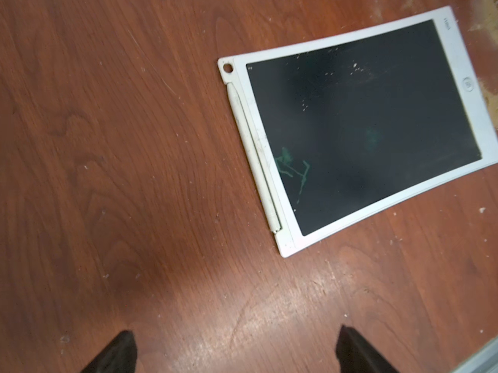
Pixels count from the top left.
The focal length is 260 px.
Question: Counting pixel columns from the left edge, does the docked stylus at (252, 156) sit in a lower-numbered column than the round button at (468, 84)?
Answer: Yes.

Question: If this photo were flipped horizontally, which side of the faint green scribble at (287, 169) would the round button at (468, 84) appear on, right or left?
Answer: Left.

